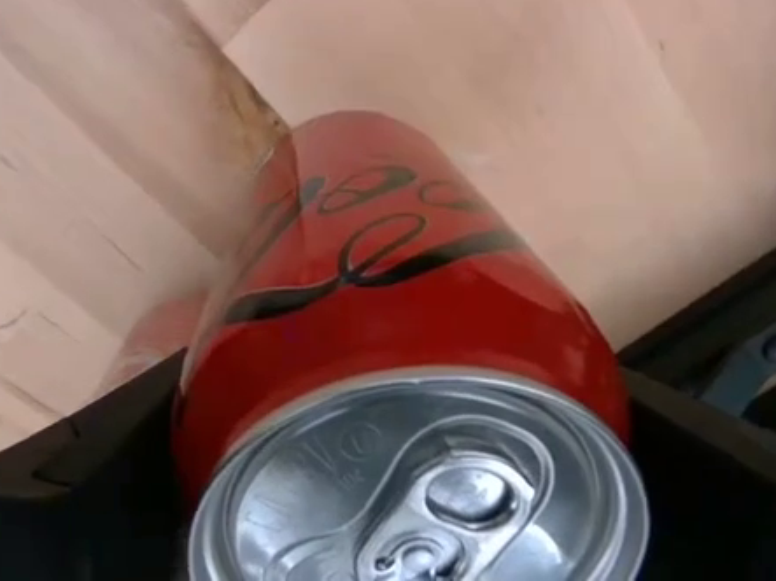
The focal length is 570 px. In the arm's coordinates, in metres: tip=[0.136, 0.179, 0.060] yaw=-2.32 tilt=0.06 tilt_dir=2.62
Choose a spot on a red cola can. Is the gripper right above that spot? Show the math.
Red cola can: pixel (410, 387)
Where the gripper would land: (389, 366)
Error right in the image ≈ -0.003 m
Error up in the image ≈ 0.025 m, after correcting for the viewing angle (in raw pixels, the point is below the landing spot)
Image right, in the arm's axes = (cos(yaw), sin(yaw)) = (cos(-2.32), sin(-2.32)) = (-0.681, -0.732)
Image up, in the arm's axes = (-sin(yaw), cos(yaw)) = (0.732, -0.681)
Move = error right × image right + error up × image up = -0.003 × (-0.681, -0.732) + 0.025 × (0.732, -0.681) = (0.020, -0.015) m
New position = tip + move = (0.136, 0.179) + (0.020, -0.015) = (0.156, 0.164) m
Length of the move = √(0.020² + (-0.015)²) = 0.025 m
Lined up (within 0.02 m)? 0.025 ≥ 0.02, so no
